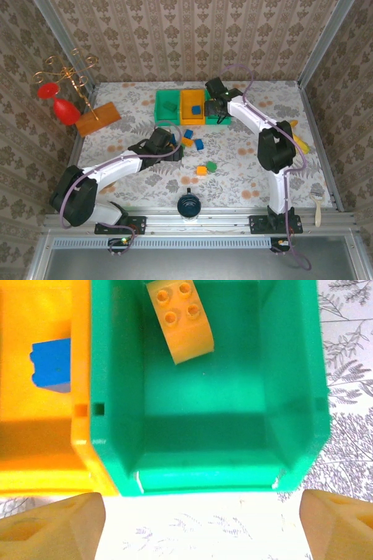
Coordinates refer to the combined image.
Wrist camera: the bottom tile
**Estimate depth: the green bin near (290, 386).**
about 14.5cm

**In this wrist-cam shot, is the orange bin near (37, 473) on the left or the right side of the fingers?**
left

**What's the left/right, up/down, in/out move that gets the jaws onto the orange-yellow brick near (180, 317)?**
1.3cm left, 6.0cm up, 10.5cm forward

**What vertical offset, in the gripper frame, lies between the green bin near (290, 386) and the gripper's approach axis?**
2.4cm up

**How far past the fingertips, in the pointing direction, is the orange bin near (37, 473)?**
about 5.4cm

**distance left right from fingers to the green bin near (290, 386)?**
5.4cm right

